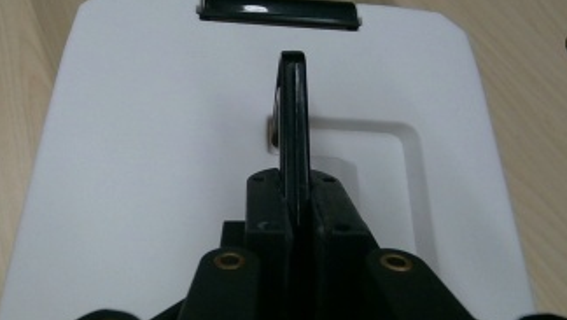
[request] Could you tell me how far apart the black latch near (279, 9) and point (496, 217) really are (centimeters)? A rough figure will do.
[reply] 11
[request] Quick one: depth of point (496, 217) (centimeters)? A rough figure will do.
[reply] 13
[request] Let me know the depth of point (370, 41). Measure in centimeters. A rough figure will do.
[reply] 16
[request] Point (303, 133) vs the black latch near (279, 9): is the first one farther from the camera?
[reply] nope
